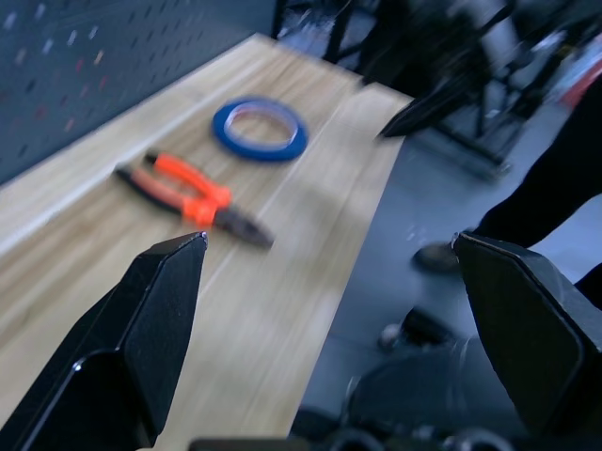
the depth at the point at 55,196 (cm)?
Answer:
around 30.6 centimetres
What's the distance to the point at 256,379 from the camera position (cm)?
Answer:
around 24.1 centimetres
distance from camera to the point at 508,251 (cm)?
Answer:
around 8.3 centimetres
